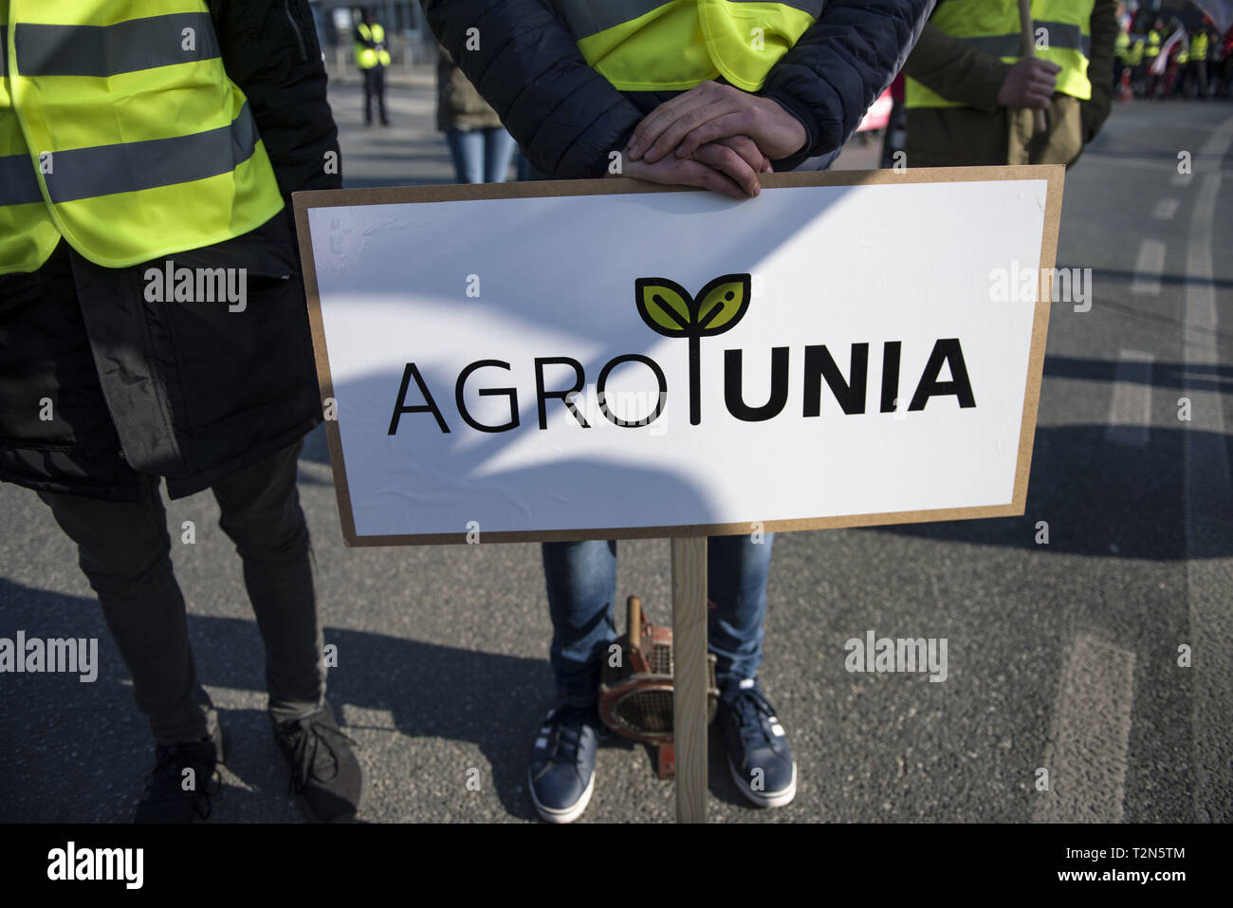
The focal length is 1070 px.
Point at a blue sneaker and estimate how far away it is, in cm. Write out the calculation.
Position in the image: (756, 746)
Edge pixels: (735, 684), (777, 806)
Apparent size = √((777 − 735)² + (806 − 684)²) = 129 px
True size ≈ 19.2 cm
Distance = focal length × true size / apparent size = 1070 × 19.2 / 129 = 159.3 cm
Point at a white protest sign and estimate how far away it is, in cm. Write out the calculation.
Position in the image: (678, 353)
Edge pixels: (321, 365), (1042, 335)
Apparent size = √((1042 − 321)² + (365 − 335)²) = 722 px
True size ≈ 78.7 cm
Distance = focal length × true size / apparent size = 1070 × 78.7 / 722 = 116.6 cm
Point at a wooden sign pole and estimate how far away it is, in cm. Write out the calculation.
Position in the image: (690, 676)
Edge pixels: (687, 538), (691, 822)
Apparent size = √((691 − 687)² + (822 − 538)²) = 284 px
True size ≈ 34.1 cm
Distance = focal length × true size / apparent size = 1070 × 34.1 / 284 = 128.5 cm
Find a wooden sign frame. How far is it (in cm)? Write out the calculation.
Position in the image: (625, 189)
Edge pixels: (317, 337), (1044, 337)
Apparent size = 1044 − 317 = 727 px
True size ≈ 76.5 cm
Distance = focal length × true size / apparent size = 1070 × 76.5 / 727 = 112.6 cm
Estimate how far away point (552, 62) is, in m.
1.161
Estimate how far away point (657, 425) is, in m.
1.192
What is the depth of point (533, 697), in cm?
178.6
